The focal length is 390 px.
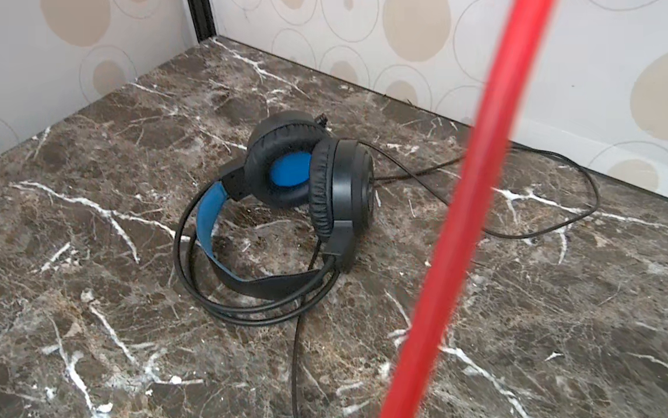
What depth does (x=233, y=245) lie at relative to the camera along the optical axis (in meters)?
0.43

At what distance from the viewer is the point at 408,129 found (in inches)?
22.48

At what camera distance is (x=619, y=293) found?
0.39m

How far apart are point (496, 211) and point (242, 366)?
0.33 metres

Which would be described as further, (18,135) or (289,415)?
(18,135)

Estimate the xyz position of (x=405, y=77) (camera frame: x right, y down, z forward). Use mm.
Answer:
(111, -190, 637)

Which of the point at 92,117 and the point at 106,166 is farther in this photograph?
the point at 92,117

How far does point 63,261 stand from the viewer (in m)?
0.42

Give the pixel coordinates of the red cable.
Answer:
[481, 168]

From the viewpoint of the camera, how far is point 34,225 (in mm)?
452

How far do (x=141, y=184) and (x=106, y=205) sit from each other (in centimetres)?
4.8

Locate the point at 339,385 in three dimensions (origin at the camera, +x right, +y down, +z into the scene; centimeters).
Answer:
(0.5, 14.2, 32.8)

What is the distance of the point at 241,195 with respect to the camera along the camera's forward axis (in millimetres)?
455

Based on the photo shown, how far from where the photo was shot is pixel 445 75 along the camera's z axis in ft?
1.97

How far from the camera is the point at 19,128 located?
606 mm

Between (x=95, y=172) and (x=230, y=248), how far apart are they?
233 mm

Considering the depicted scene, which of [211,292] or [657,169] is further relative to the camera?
[657,169]

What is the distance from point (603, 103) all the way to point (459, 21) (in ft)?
0.67
